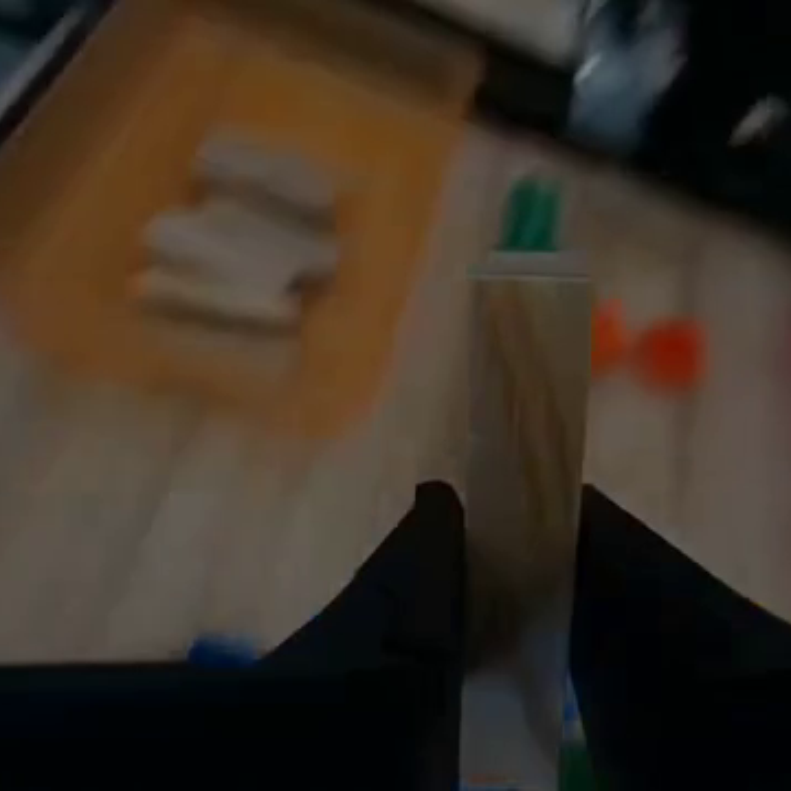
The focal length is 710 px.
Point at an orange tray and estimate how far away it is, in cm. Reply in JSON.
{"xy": [310, 75], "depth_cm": 46.2}
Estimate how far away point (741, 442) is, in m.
0.44
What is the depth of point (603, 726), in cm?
8.0
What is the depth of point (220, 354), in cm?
34.6
